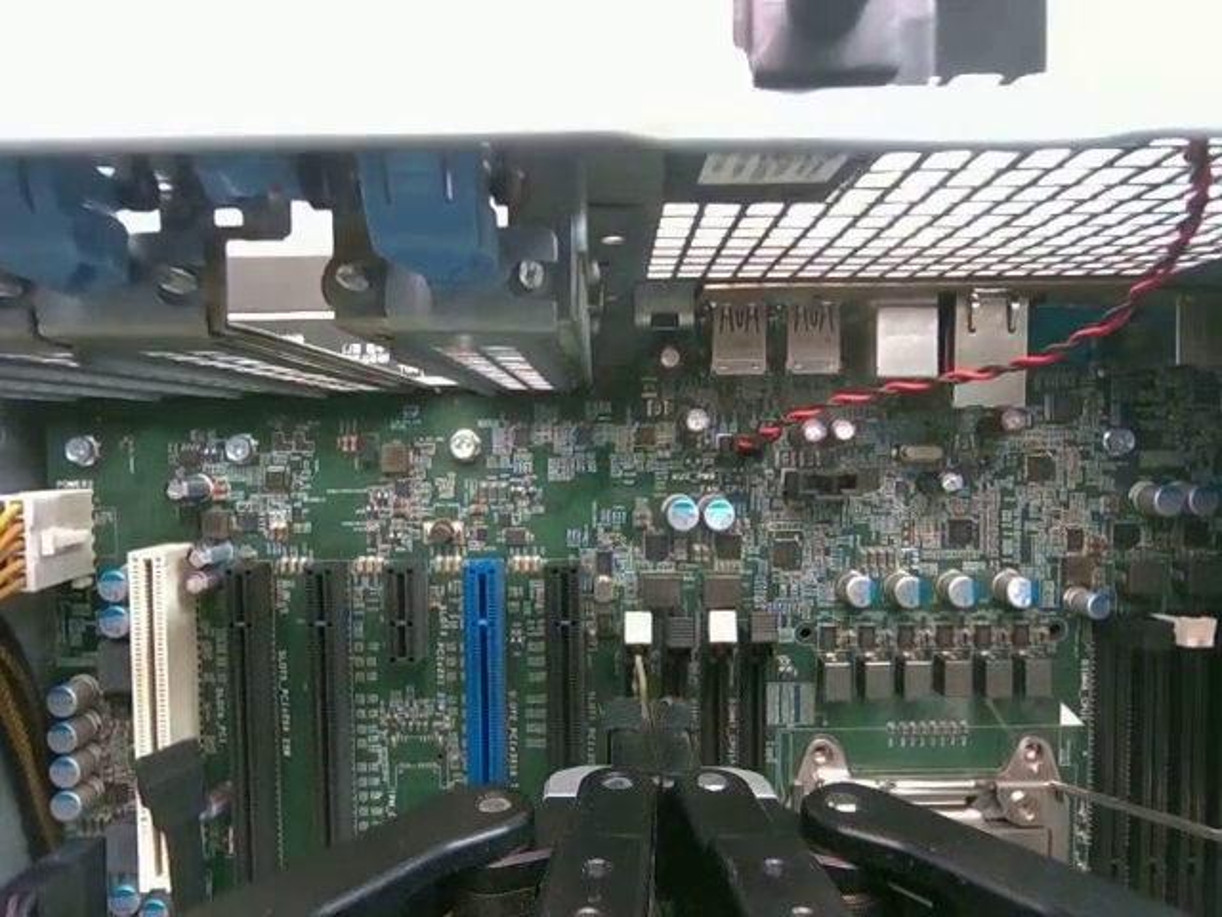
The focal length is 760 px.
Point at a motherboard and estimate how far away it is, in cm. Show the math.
Location: (434, 581)
Endpoints: (61, 631), (1192, 601)
Size in the image = √((1192 - 61)² + (631 - 601)²) = 1131 px
True size ≈ 29.8 cm
Depth = focal length × true size / size in the image = 760 × 29.8 / 1131 = 20.0 cm
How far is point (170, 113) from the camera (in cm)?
4.5
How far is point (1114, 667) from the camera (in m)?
0.19
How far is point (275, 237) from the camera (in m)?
0.09
